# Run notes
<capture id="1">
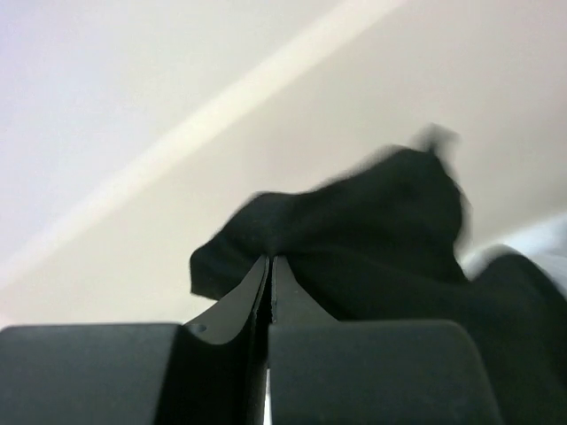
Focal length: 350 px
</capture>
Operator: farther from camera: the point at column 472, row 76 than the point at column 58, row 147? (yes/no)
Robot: No.
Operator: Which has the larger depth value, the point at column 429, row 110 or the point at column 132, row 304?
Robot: The point at column 132, row 304.
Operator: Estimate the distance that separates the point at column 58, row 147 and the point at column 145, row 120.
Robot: 16.1 cm.
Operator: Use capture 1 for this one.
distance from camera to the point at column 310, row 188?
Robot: 54.4 cm.
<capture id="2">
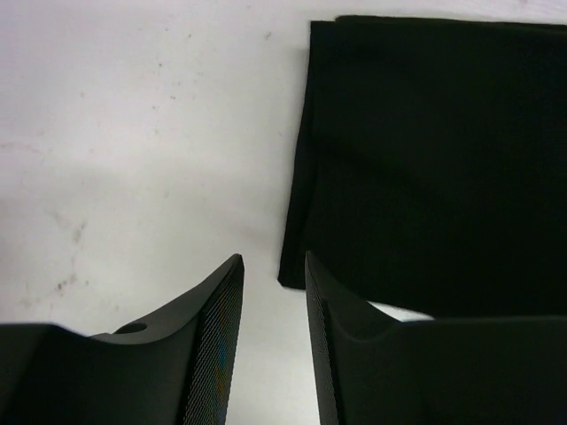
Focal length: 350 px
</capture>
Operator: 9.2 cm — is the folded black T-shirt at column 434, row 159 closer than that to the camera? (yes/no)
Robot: No.
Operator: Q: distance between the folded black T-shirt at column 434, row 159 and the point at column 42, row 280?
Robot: 31.1 cm.
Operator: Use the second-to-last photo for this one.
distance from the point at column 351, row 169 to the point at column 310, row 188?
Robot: 6.9 cm.
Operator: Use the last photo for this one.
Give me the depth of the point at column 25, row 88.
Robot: 26.8 cm.
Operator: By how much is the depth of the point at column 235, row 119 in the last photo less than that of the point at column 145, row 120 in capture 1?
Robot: 26.9 cm.
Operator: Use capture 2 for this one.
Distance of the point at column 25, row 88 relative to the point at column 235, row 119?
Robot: 17.4 cm.
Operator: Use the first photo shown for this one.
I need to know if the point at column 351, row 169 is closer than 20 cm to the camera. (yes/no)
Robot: No.
